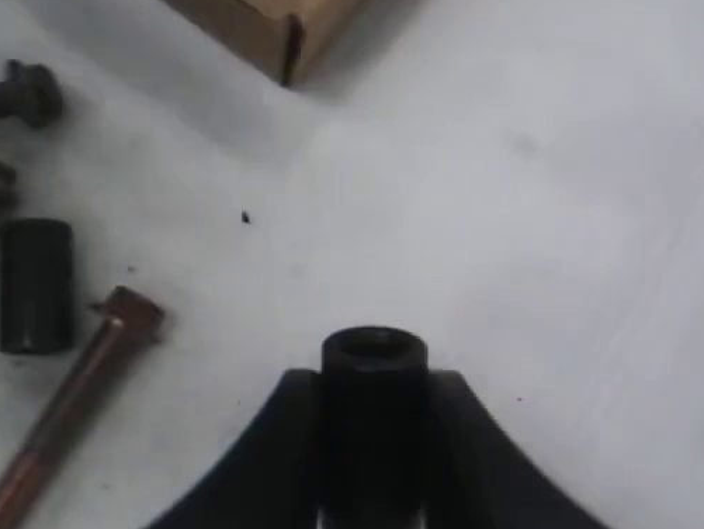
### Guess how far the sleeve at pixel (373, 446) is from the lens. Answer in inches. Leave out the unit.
4.2

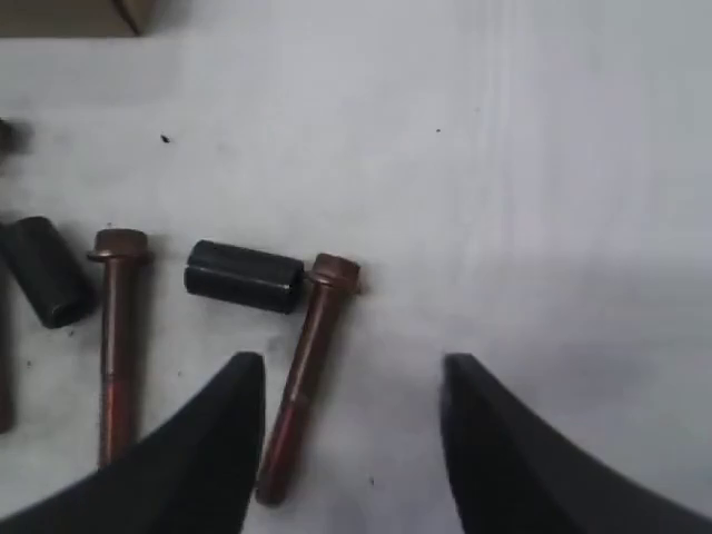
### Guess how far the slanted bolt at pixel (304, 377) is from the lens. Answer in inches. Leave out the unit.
6.7

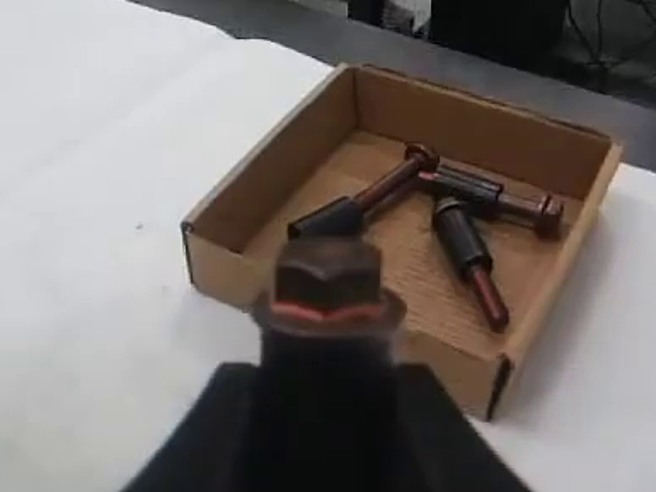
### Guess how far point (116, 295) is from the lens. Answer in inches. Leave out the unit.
15.2

